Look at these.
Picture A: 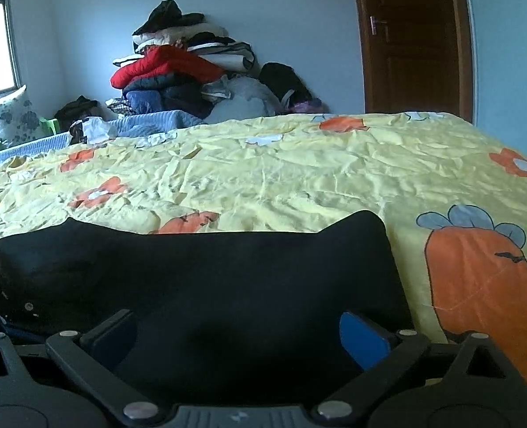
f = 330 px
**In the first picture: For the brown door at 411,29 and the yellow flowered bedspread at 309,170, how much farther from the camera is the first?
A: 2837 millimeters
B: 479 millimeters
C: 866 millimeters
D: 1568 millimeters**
D

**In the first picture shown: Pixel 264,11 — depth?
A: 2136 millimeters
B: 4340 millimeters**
A

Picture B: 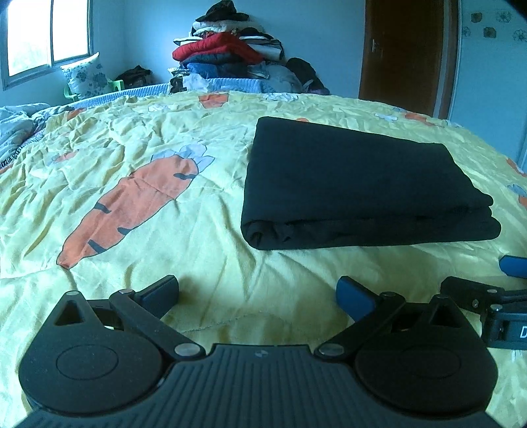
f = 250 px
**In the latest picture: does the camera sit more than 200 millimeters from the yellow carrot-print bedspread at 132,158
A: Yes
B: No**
A

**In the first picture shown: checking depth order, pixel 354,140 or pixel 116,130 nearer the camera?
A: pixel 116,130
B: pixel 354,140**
B

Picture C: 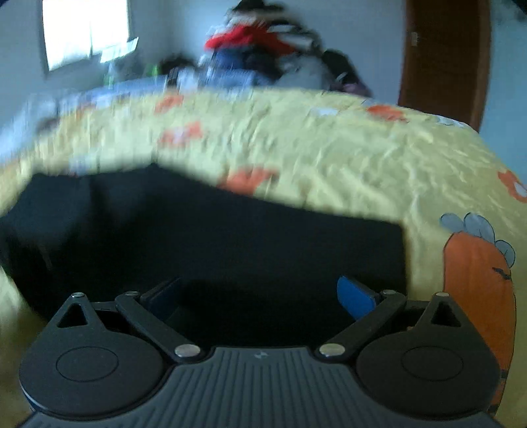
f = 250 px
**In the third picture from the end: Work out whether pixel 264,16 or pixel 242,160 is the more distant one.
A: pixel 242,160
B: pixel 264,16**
B

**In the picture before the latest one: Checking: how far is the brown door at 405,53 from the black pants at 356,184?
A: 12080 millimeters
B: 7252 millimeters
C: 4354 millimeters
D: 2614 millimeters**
D

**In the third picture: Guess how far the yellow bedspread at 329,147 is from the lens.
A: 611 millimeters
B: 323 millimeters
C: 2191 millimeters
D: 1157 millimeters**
B

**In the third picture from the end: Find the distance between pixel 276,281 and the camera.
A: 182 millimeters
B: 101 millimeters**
A

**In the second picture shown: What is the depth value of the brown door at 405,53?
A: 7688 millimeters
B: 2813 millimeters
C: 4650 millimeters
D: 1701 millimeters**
D

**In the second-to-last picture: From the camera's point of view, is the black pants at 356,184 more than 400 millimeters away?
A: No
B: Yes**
A

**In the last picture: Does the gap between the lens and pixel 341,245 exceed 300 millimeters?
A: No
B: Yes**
A

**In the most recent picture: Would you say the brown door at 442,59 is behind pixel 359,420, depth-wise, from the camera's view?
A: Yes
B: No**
A

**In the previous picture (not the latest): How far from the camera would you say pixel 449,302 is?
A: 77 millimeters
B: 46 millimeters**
A

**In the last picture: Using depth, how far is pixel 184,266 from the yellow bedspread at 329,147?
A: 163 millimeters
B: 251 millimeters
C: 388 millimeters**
B

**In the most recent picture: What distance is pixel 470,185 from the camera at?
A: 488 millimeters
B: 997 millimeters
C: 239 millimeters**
C

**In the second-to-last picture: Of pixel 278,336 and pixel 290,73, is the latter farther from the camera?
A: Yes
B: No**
A

